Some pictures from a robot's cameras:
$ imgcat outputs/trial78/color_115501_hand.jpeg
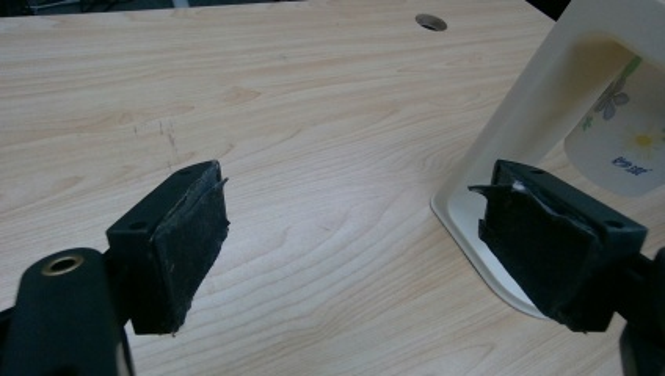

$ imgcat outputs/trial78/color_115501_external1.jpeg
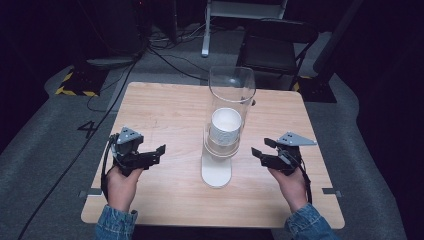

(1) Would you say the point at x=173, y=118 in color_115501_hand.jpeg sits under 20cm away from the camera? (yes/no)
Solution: no
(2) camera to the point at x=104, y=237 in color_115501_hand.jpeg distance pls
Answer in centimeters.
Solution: 23.4cm
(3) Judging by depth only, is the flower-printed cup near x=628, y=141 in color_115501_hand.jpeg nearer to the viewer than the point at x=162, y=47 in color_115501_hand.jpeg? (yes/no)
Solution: yes
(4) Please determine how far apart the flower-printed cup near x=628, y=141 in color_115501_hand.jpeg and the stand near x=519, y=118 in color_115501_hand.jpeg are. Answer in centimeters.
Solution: 5.4cm
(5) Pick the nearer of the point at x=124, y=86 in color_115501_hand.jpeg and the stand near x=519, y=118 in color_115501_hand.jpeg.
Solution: the stand near x=519, y=118 in color_115501_hand.jpeg
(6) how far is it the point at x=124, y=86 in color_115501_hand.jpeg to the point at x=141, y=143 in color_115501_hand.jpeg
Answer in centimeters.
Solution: 7.9cm
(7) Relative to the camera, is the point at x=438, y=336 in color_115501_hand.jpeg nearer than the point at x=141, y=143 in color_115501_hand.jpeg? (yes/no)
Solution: yes
